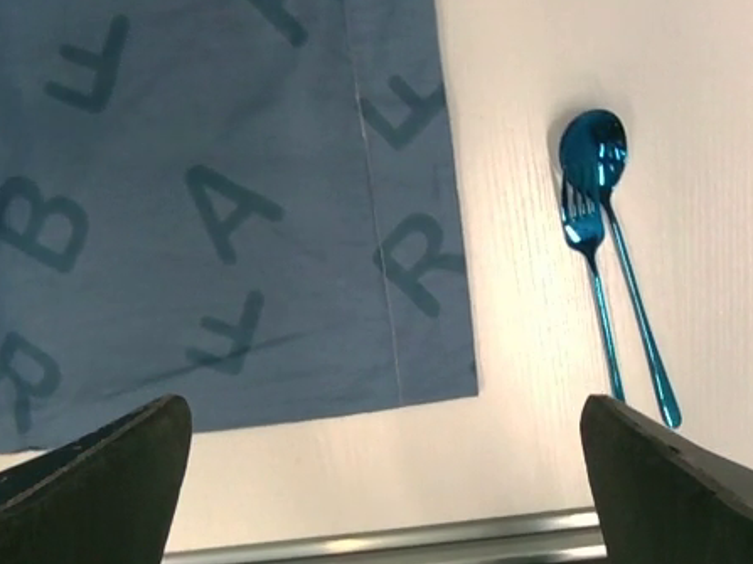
- Scanning sideways across the image, starting from which edge, right or left, would the dark blue fork at <580, 211> turn up sooner?
= right
- Would a small leftward step of the gripper, as seen by the wrist camera, shrink its side-to-side gap to the dark blue fork at <580, 211>?
= no
